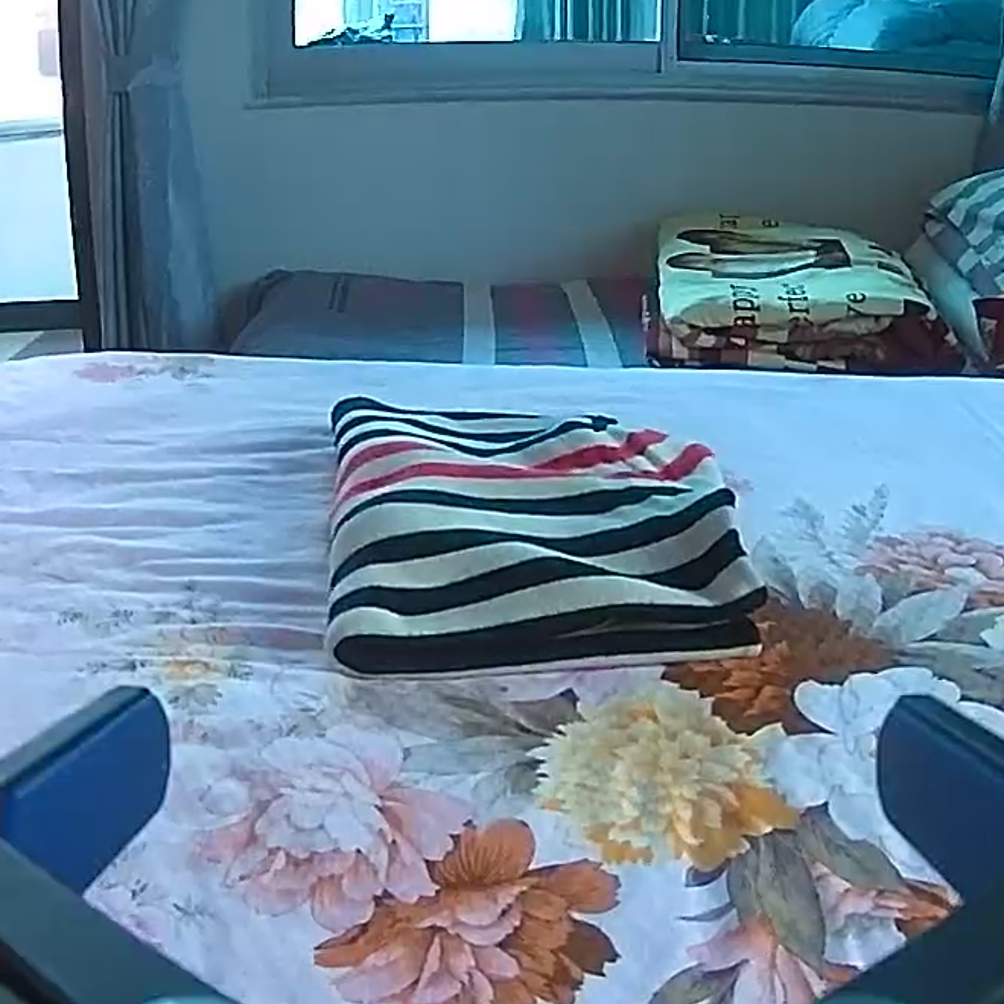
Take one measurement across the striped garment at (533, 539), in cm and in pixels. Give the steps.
Real span ≈ 21.1 cm
Edge pixels: (331, 535), (741, 544)
Span in the image = √((741 − 331)² + (544 − 535)²) = 410 px
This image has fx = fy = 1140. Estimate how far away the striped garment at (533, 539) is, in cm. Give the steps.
Distance from the camera = focal length × real span / span in the image = 1140 × 21.1 / 410 = 58.7 cm
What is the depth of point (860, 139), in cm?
224.9
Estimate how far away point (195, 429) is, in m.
0.811
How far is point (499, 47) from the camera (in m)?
2.220
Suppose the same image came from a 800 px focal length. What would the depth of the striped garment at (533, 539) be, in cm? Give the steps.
Distance from the camera = focal length × real span / span in the image = 800 × 21.1 / 410 = 41.2 cm
